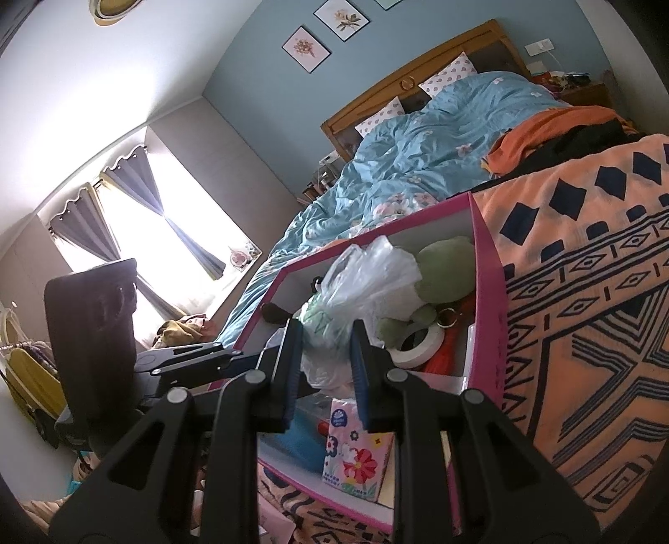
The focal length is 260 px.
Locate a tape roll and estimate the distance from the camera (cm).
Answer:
[418,343], 21.3 cm

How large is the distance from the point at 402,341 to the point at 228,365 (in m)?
0.16

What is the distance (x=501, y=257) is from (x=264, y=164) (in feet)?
9.50

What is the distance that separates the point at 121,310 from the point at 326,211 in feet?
4.55

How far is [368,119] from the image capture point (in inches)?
68.28

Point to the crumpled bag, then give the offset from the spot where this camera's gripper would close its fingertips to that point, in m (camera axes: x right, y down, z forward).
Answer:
(368, 280), offset (0.020, -0.027, -0.005)

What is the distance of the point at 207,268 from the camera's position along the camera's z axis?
7.835 ft

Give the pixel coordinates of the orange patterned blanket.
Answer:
(586, 293)

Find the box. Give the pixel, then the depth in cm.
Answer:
(489, 293), 14.2 cm

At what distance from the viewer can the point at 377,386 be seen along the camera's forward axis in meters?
0.07

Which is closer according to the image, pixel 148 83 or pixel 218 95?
pixel 148 83

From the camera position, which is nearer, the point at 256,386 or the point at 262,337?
the point at 256,386

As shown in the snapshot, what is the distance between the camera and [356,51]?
1.50 meters

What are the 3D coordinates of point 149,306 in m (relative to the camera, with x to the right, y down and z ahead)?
(-1.599, 0.408, 1.950)

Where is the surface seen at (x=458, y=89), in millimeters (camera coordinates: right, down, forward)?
(762, -979, 1070)

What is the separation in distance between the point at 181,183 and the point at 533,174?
2786 mm

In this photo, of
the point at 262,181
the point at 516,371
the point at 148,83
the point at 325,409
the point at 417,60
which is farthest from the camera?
the point at 262,181

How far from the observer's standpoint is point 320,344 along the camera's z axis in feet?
0.39

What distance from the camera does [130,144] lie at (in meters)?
1.94

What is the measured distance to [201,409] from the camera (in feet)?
0.21

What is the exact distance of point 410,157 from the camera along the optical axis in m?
0.95
